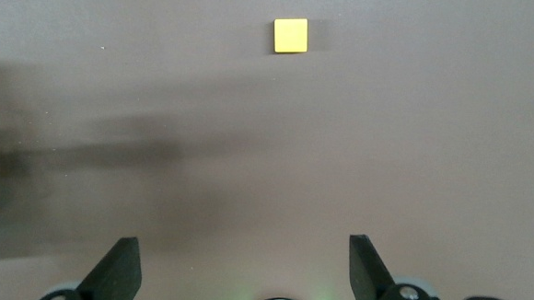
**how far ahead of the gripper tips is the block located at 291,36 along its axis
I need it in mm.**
The block located at 291,36 is 401 mm ahead.

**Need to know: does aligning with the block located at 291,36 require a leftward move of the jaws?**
Nope

